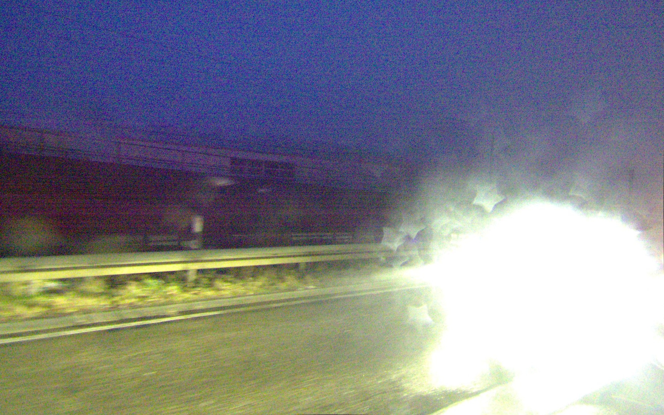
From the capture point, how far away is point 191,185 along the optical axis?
15.4m

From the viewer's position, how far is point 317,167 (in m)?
26.3

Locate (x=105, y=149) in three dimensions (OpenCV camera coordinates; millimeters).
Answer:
(-13480, -3444, 20068)

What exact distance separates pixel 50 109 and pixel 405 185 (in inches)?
987

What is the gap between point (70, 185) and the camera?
575 inches

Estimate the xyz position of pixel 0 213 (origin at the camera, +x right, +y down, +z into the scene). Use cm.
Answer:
(-1776, 18, 1810)

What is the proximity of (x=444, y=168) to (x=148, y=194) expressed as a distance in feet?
83.0

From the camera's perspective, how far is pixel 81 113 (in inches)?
760

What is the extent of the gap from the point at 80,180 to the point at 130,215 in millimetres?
7311

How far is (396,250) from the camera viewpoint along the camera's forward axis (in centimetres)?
741

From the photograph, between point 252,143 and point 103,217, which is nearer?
point 103,217

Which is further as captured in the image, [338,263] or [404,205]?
[404,205]

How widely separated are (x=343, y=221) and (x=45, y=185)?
18.6 metres

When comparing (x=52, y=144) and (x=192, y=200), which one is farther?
(x=52, y=144)

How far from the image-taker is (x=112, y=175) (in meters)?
14.0

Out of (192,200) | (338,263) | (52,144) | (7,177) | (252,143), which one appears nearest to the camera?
(338,263)

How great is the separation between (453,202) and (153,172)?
1818cm

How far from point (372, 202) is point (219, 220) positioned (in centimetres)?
1055

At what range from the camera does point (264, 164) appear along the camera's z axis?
24574 mm

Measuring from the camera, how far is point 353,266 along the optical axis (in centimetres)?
731

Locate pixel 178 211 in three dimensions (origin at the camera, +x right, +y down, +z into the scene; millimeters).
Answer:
(-10081, 92, 22050)

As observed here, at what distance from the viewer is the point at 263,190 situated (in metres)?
17.1

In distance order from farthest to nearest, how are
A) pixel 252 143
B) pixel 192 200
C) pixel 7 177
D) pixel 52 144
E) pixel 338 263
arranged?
1. pixel 252 143
2. pixel 52 144
3. pixel 192 200
4. pixel 7 177
5. pixel 338 263
